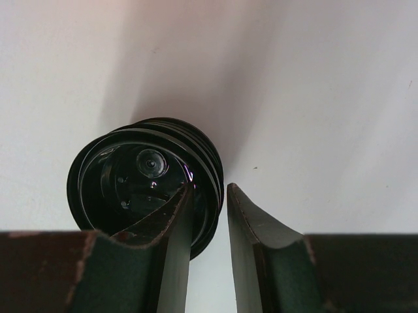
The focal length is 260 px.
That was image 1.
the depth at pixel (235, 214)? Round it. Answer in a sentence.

That's 10 cm.

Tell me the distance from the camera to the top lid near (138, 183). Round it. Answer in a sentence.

The top lid near (138, 183) sits about 16 cm away.

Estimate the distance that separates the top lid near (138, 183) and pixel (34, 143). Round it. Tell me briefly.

Looks like 12 cm.

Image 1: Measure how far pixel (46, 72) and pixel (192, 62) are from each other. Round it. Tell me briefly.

Just about 12 cm.

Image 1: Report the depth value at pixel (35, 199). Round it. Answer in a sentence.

It's about 23 cm away.

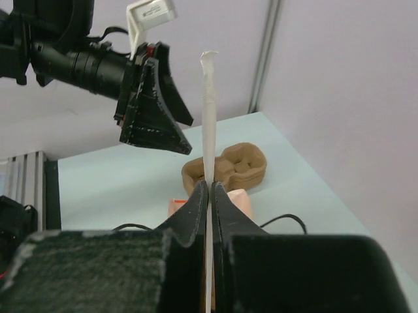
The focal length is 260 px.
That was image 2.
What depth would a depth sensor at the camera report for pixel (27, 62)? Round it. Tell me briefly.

Depth: 28 cm.

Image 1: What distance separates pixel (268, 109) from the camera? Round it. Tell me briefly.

20 cm.

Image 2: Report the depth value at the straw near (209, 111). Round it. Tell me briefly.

Roughly 13 cm.

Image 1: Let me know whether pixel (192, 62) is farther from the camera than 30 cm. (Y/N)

N

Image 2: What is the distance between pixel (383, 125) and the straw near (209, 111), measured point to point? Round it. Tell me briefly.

Somewhere around 54 cm.

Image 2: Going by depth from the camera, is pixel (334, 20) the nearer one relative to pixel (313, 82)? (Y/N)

Y

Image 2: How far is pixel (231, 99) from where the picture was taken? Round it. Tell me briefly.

Close to 92 cm.

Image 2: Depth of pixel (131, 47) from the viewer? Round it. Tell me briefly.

Approximately 29 cm.

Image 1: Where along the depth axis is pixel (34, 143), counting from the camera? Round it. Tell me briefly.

Around 21 cm.

